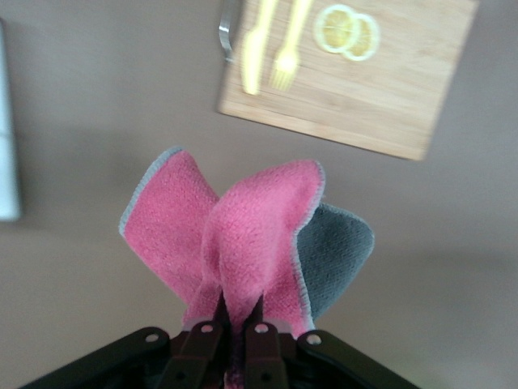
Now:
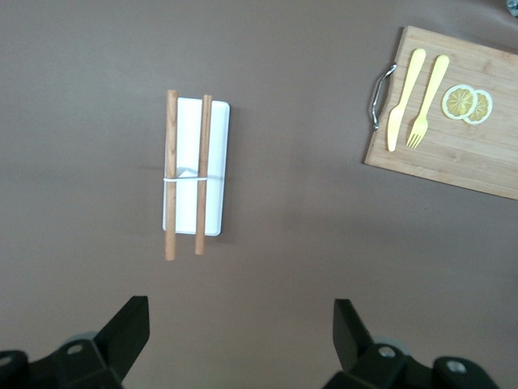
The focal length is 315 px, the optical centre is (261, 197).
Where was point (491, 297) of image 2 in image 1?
[384, 274]
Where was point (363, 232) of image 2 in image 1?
hidden
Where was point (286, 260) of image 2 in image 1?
[124, 247]
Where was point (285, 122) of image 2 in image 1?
[94, 50]
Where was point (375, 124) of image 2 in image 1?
[228, 55]
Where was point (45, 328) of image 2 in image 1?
out of view
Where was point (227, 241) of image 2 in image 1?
[30, 225]
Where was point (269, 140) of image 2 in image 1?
[74, 76]
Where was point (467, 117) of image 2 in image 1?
[347, 50]
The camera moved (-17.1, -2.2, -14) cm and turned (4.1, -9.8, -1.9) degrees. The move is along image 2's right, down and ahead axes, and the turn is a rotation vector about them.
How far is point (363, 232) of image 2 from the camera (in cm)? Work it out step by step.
Match in image 1: hidden, so can't triangulate
Depth ≈ 60.8 cm
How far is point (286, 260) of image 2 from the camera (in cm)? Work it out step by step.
Match in image 1: (124, 247)
Lens distortion: small
Corrected for the turn = (124, 247) rotated by (-4.1, 9.8, 1.9) degrees = (181, 263)
Disparity in x = 181 − 286 = -105 px
Pixels from centre = 181 − 261 = -80 px
Depth = (focal length × move right − pixels from centre × move ahead) ÷ disparity = (315 × (-17.1) − (-80) × (-14)) ÷ (-105) = (-5386.5 − 1120) ÷ (-105) = -6506.5 ÷ (-105) = 62.0 cm
